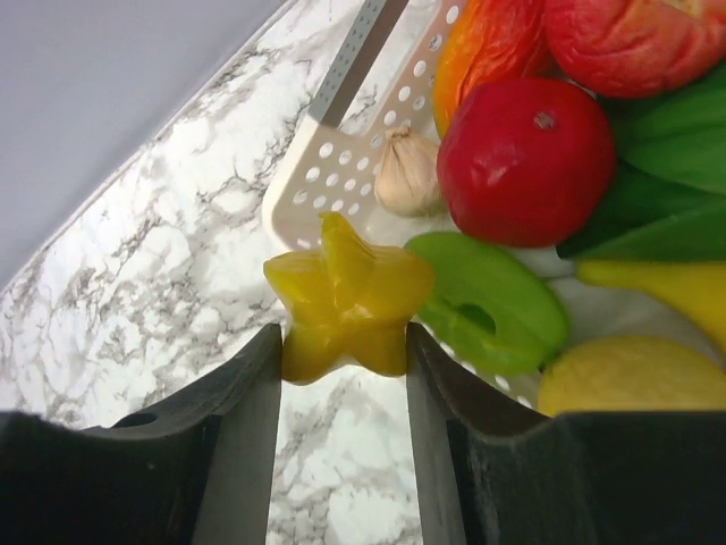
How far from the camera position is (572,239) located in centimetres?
19.9

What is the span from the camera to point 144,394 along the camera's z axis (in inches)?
18.11

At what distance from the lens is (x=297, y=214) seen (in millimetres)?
242

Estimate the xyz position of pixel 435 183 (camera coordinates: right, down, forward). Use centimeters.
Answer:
(3.7, -4.9, 23.7)

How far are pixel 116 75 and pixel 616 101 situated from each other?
1.225ft

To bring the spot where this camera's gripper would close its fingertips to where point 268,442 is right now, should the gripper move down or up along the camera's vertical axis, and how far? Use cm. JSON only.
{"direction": "down", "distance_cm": 2.5}

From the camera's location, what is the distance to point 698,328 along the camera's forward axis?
0.19 meters

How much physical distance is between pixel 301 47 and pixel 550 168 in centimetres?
24.4

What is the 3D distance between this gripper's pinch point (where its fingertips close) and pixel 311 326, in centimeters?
2.1

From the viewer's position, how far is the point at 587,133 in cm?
16.0

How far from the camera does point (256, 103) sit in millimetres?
359

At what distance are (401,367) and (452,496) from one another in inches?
2.38

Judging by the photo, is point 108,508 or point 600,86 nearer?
point 108,508

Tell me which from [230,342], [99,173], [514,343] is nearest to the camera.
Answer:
[514,343]

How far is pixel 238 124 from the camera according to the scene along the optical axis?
14.62 inches

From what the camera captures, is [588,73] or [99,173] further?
[99,173]

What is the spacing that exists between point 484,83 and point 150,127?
14.65 inches

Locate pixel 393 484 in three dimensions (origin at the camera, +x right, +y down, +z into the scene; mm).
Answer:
(18, 140, 296)

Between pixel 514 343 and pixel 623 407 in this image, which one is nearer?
pixel 623 407

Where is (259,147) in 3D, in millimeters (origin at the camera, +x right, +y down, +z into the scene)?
(-86, -103, 358)

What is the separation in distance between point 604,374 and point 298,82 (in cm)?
28.5

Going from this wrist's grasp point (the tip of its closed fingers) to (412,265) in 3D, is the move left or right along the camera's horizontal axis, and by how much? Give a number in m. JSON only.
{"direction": "right", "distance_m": 0.021}

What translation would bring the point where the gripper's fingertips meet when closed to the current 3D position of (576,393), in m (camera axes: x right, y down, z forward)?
(0.087, 0.026, 0.021)

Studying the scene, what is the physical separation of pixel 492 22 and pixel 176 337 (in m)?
0.38

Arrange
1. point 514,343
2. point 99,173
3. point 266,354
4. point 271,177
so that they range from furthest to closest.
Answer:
point 99,173 > point 271,177 > point 514,343 > point 266,354

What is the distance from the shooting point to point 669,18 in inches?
5.32

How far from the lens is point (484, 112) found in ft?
0.57
